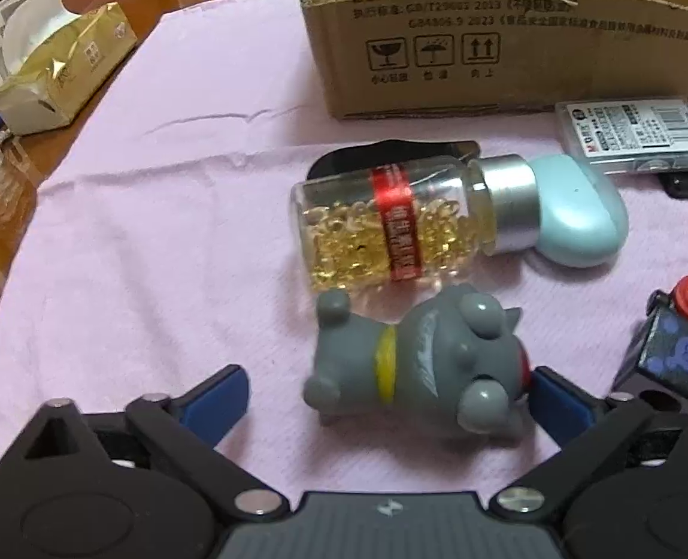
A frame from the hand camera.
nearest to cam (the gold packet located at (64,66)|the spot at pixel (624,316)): The spot at pixel (624,316)
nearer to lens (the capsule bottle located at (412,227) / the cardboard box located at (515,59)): The capsule bottle
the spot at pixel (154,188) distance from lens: 0.247 meters
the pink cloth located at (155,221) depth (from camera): 0.232 meters
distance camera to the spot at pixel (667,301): 0.138 meters
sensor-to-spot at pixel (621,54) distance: 0.186 meters
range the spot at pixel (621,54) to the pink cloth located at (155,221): 0.275 meters
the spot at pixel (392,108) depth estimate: 0.240 meters
